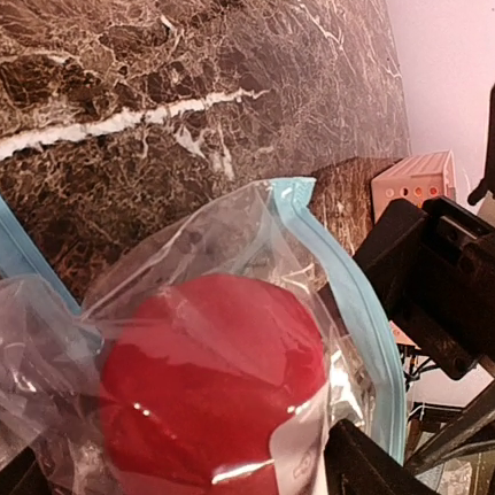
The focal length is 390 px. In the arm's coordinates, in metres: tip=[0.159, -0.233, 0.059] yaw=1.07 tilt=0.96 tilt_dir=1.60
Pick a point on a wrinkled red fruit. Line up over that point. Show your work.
Wrinkled red fruit: at (215, 356)
Where the gripper would land: (200, 445)
Offset right in the picture ≈ -0.002 m
Offset up in the picture ≈ 0.026 m
Picture right, in the arm's axes = (cos(yaw), sin(yaw)) = (cos(1.07), sin(1.07)) = (0.480, 0.877)
Picture up, in the arm's axes = (-sin(yaw), cos(yaw)) = (-0.877, 0.480)
Move = offset right × picture right + offset up × picture up = -0.002 × (0.480, 0.877) + 0.026 × (-0.877, 0.480) = (-0.024, 0.011) m
Target = tip + move = (0.159, -0.233) + (-0.024, 0.011) = (0.135, -0.222) m
Length of the move = √((-0.024)² + 0.011²) = 0.026 m
Already lined up (within 0.02 m)? 0.026 ≥ 0.02, so no
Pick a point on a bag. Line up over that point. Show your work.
Bag: at (196, 385)
Where the gripper would land: (200, 445)
Offset right in the picture ≈ -0.008 m
Offset up in the picture ≈ 0.022 m
Picture right, in the arm's axes = (cos(yaw), sin(yaw)) = (cos(1.07), sin(1.07)) = (0.480, 0.877)
Picture up, in the arm's axes = (-sin(yaw), cos(yaw)) = (-0.877, 0.480)
Move = offset right × picture right + offset up × picture up = -0.008 × (0.480, 0.877) + 0.022 × (-0.877, 0.480) = (-0.023, 0.004) m
Target = tip + move = (0.159, -0.233) + (-0.023, 0.004) = (0.136, -0.229) m
Length of the move = √((-0.023)² + 0.004²) = 0.023 m
Already lined up (within 0.02 m)? 0.023 ≥ 0.02, so no
